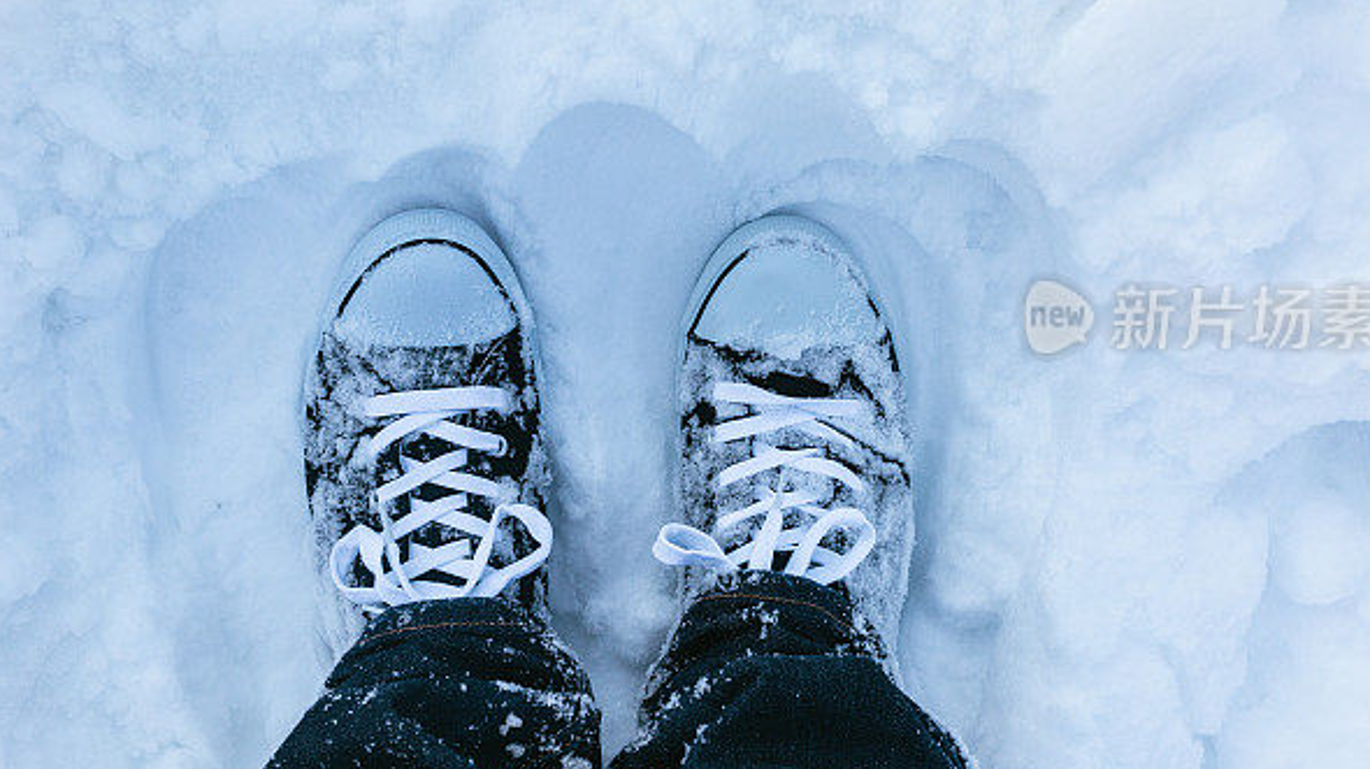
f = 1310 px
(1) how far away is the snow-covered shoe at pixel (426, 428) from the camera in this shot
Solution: 63.7 cm
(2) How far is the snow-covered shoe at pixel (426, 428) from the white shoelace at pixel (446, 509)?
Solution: 4.1 cm
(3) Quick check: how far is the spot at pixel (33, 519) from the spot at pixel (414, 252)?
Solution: 21.1 cm
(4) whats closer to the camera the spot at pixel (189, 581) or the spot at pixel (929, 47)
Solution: the spot at pixel (929, 47)
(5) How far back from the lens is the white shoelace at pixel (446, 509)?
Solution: 62.5 cm
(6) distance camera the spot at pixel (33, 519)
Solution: 59.9 cm
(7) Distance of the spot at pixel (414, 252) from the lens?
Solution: 61.6 cm
